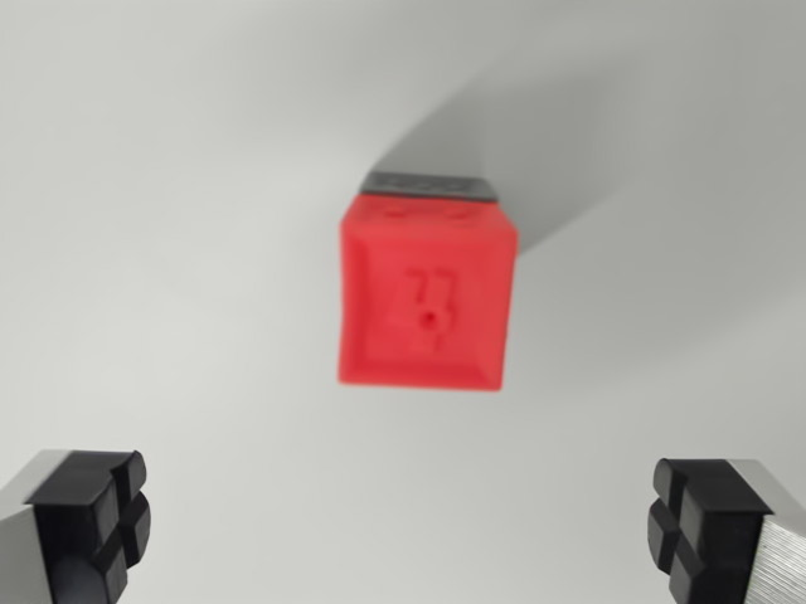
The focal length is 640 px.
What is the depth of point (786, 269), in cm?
30.3
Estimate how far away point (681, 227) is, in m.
0.30
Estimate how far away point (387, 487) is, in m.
0.34
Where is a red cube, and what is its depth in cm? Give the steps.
Position in the image: (430, 242)
Opposite edges: (342, 276), (510, 285)
Size in the image = sqrt((510 - 342)**2 + (285 - 276)**2) = 168 px
Actual size ~ 5.2 cm
Distance from the camera = focal length * actual size / size in the image = 640 * 5.2 / 168 = 19.8 cm
